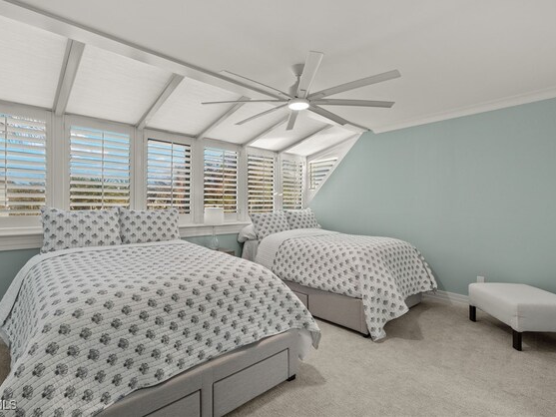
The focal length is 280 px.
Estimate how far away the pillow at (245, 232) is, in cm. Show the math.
Opposite edges: (237, 238), (256, 235)
True span: about 28.6 cm
Span in pixels = sqrt((256 - 237)^2 + (238 - 235)^2) = 19 px
Distance from the camera = focal length * true span / span in pixels = 280 * 28.6 / 19 = 421.5 cm
